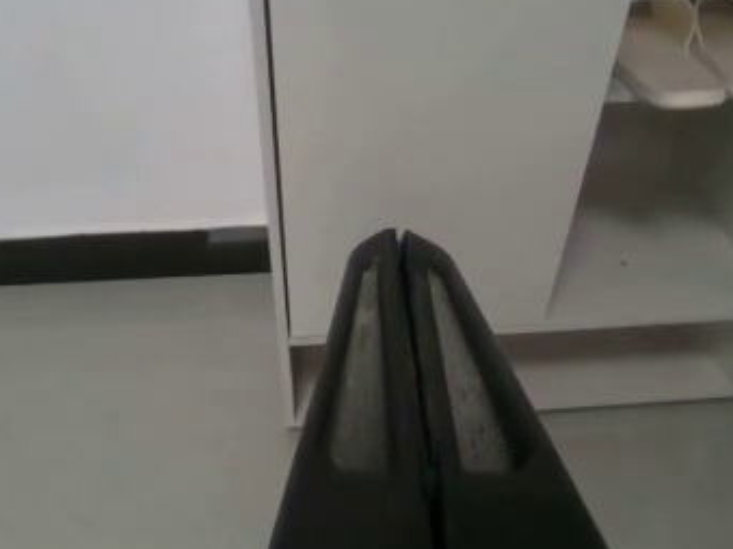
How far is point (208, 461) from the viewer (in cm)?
80.7

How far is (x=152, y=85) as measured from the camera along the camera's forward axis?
0.841m

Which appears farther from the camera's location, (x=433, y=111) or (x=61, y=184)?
(x=61, y=184)

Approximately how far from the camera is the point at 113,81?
0.831 m

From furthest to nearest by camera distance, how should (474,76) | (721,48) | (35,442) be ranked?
1. (35,442)
2. (721,48)
3. (474,76)

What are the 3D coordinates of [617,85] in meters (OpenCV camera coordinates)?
(0.238, -0.179, 0.681)

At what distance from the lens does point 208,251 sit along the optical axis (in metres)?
0.995

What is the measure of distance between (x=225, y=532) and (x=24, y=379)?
34.5 centimetres

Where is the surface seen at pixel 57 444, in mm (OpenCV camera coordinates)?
(-365, 201, 818)

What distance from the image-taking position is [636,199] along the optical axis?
3.051 feet

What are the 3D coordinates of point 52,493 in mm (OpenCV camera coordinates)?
(-351, 246, 774)

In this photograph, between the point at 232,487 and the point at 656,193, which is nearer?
the point at 232,487

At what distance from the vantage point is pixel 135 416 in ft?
2.782

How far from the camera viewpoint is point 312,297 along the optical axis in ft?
2.207

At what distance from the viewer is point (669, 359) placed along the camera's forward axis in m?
0.916

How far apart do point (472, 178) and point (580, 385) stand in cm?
39.1

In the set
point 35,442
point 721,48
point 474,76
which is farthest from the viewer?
point 35,442

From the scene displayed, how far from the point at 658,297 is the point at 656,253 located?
7.3 centimetres

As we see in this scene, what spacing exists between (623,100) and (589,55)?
13.7 cm

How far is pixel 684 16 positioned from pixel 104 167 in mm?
688

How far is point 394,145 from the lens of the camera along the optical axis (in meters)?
0.578

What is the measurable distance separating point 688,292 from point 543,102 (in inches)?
14.21
